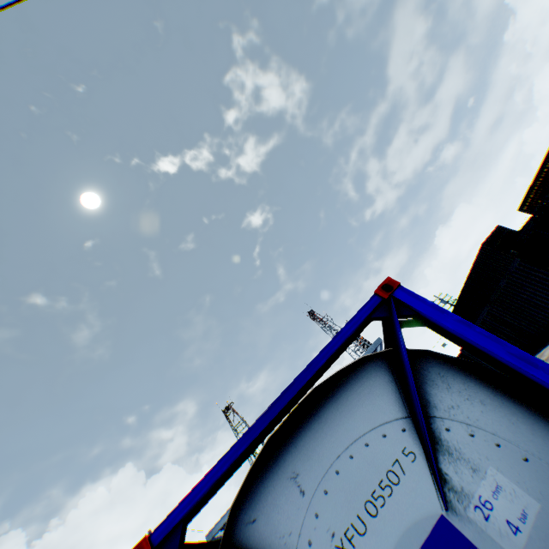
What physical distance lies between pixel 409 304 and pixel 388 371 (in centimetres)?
61

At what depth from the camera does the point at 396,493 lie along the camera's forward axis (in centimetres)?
170

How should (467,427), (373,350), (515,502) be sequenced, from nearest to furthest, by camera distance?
(515,502) → (467,427) → (373,350)

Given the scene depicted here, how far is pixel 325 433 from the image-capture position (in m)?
2.10

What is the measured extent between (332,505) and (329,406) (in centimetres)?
63

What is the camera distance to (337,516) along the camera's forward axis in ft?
5.67

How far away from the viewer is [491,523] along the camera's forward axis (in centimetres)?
151

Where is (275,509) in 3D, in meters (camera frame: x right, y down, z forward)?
(0.01, 1.63, 1.91)

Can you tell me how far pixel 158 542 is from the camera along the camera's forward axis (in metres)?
1.86

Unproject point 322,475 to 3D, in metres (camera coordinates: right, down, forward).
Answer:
(0.33, 1.40, 1.92)

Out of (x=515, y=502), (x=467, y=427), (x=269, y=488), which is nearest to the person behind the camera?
(x=515, y=502)

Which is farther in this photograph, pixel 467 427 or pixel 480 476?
pixel 467 427

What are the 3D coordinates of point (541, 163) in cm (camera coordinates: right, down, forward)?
(2192, -911, 2252)

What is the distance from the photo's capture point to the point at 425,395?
6.77 ft

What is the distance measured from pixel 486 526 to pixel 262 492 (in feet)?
4.49

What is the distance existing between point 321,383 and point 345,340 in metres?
0.46

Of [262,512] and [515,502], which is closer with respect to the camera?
[515,502]

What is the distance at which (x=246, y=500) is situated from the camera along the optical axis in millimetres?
2043

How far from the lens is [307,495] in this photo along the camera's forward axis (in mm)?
1877

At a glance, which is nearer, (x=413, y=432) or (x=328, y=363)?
(x=413, y=432)

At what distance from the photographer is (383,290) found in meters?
2.53

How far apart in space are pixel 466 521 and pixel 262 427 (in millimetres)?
1315

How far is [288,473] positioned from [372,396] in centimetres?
85
